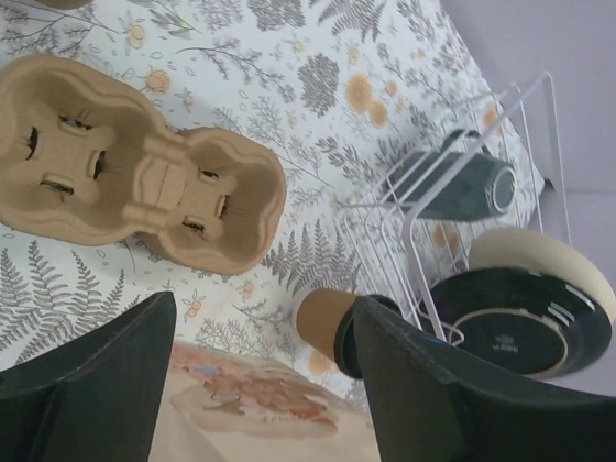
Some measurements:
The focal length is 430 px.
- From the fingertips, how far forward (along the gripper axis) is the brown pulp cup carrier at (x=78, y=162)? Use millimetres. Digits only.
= 158
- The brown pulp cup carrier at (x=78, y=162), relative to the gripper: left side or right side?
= left
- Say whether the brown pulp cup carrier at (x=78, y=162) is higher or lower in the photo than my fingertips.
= higher
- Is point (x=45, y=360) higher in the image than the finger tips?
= no
